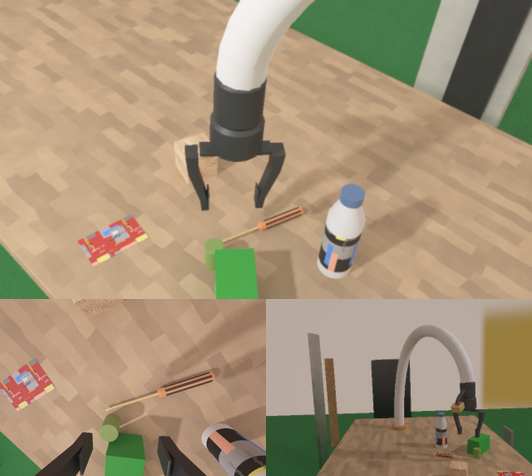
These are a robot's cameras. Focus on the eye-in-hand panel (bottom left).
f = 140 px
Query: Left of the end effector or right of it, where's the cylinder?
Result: Left
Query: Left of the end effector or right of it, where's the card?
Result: Left
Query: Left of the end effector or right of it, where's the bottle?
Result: Right
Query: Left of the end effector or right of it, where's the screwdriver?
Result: Right
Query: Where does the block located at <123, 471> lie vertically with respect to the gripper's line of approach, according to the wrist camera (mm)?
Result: Down by 69 mm
